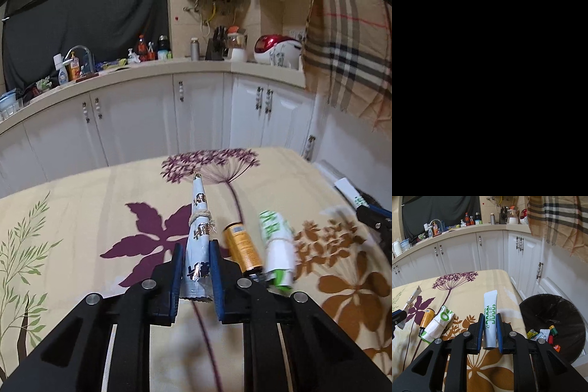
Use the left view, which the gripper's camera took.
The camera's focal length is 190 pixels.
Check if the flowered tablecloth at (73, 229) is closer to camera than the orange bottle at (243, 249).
No.
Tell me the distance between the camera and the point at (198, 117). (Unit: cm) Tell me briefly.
Around 102.4 cm.
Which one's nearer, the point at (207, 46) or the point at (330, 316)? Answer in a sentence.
The point at (330, 316) is nearer the lens.
